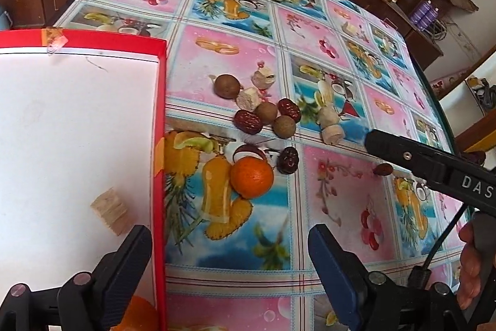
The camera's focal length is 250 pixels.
What gripper opening do I need for the orange at [252, 174]?
A: 1.3 in B: 2.6 in
-> A: 1.3 in
